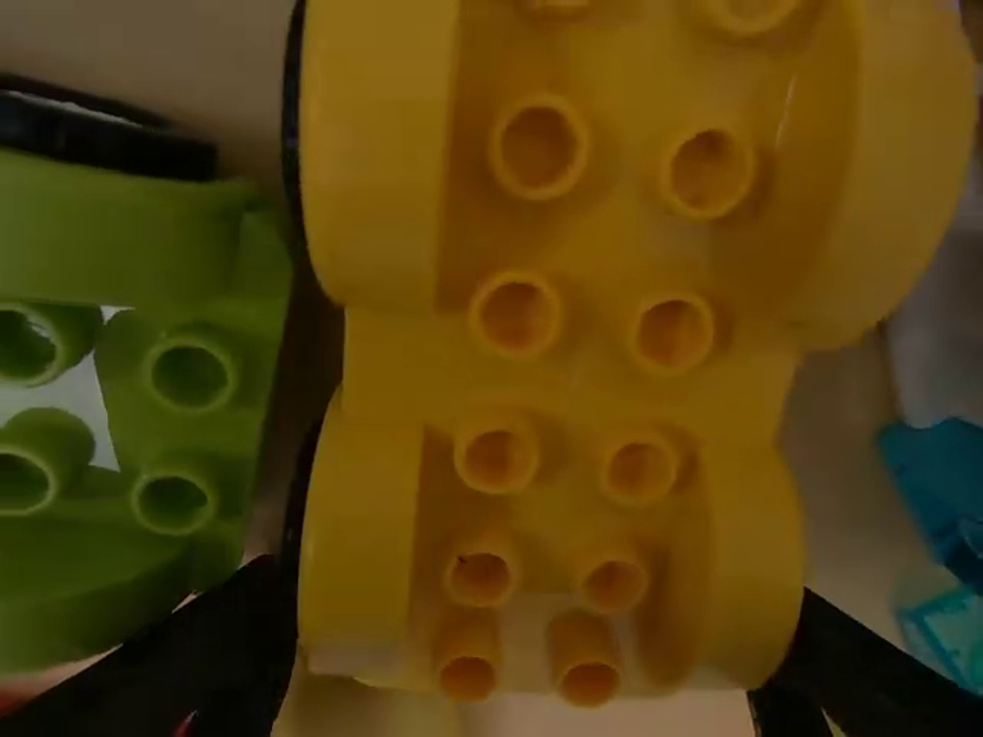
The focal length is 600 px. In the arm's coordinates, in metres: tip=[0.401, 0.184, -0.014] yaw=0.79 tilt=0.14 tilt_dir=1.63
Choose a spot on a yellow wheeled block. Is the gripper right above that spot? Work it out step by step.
Yellow wheeled block: at (569, 399)
Spot straight below the gripper: (507, 591)
Offset right in the image ≈ 0.006 m
Offset up in the image ≈ 0.040 m
Image right, in the arm's axes = (cos(yaw), sin(yaw)) = (cos(0.79), sin(0.79)) = (0.704, 0.710)
Image up, in the arm's axes = (-sin(yaw), cos(yaw)) = (-0.710, 0.704)
Move = offset right × image right + offset up × image up = 0.006 × (0.704, 0.710) + 0.040 × (-0.710, 0.704) = (-0.024, 0.032) m
Goal = tip + move = (0.401, 0.184) + (-0.024, 0.032) = (0.377, 0.216) m
Length of the move = √((-0.024)² + 0.032²) = 0.040 m
Lined up (within 0.02 m)? 0.040 ≥ 0.02, so no
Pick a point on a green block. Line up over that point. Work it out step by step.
Green block: at (171, 247)
Spot straight below the gripper: (507, 591)
Offset right in the image ≈ -0.033 m
Offset up in the image ≈ 0.057 m
Image right, in the arm's axes = (cos(yaw), sin(yaw)) = (cos(0.79), sin(0.79)) = (0.704, 0.710)
Image up, in the arm's axes = (-sin(yaw), cos(yaw)) = (-0.710, 0.704)
Move = offset right × image right + offset up × image up = -0.033 × (0.704, 0.710) + 0.057 × (-0.710, 0.704) = (-0.064, 0.017) m
Goal = tip + move = (0.401, 0.184) + (-0.064, 0.017) = (0.337, 0.201) m
Length of the move = √((-0.064)² + 0.017²) = 0.066 m
Lined up before the move (within 0.02 m)? 0.066 ≥ 0.02, so no
